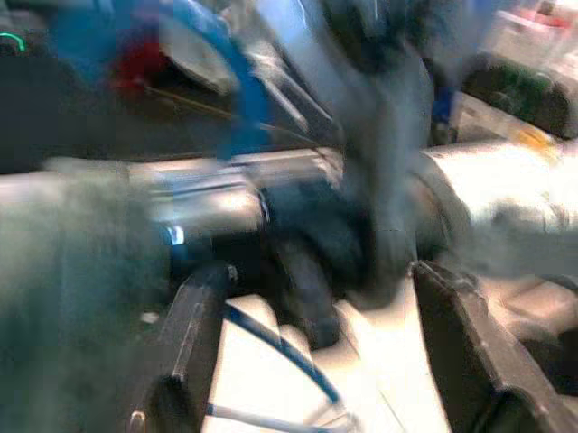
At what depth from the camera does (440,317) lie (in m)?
0.090

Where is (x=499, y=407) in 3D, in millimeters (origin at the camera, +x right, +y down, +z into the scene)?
(38, 35, 66)

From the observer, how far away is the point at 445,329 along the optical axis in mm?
86

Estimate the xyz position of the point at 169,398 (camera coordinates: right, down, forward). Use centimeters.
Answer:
(-2.2, 3.3, 6.5)

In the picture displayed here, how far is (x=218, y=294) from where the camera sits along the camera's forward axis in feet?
0.298

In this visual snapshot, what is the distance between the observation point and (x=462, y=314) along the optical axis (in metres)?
0.079

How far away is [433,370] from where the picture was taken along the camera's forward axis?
0.308 ft

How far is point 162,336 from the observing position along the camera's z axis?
0.073m

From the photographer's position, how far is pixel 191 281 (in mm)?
89

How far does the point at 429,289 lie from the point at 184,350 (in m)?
0.064

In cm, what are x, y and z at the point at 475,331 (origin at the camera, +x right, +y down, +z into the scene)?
(3.7, 2.4, 7.5)

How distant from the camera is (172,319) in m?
0.077

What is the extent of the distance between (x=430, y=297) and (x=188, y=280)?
0.063 m

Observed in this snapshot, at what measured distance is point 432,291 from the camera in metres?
0.096
